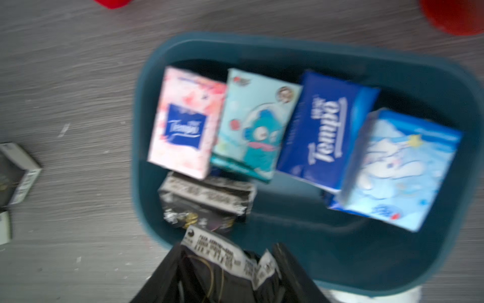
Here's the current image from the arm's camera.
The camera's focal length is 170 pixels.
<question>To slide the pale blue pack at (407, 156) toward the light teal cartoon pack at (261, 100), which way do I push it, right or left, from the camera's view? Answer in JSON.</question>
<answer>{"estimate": "left"}</answer>
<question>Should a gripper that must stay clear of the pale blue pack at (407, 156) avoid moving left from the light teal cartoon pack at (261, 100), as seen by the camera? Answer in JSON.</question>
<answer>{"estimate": "no"}</answer>
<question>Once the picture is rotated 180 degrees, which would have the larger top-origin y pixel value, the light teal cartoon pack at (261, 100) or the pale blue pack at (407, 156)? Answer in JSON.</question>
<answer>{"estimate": "the light teal cartoon pack"}</answer>
